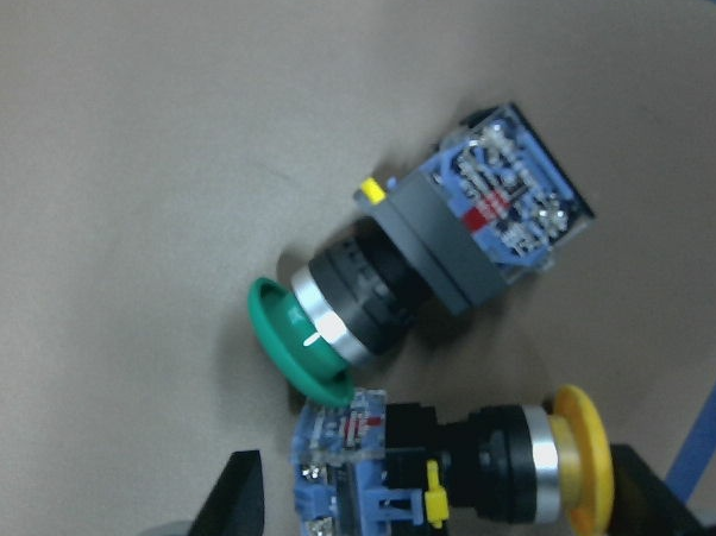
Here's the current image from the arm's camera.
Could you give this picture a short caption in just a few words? Two push-button switches on a grey surface
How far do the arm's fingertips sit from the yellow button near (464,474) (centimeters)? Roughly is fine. 3 centimeters
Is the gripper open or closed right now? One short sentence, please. The gripper looks open, with its dark fingers apart at the bottom of the view.
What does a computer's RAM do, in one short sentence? RAM temporarily holds the data and programs a computer is currently using.
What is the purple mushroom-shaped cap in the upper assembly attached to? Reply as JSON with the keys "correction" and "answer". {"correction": "The cap on the upper assembly is green, not purple.", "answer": "It is attached to a black cylindrical body with a silver ring."}
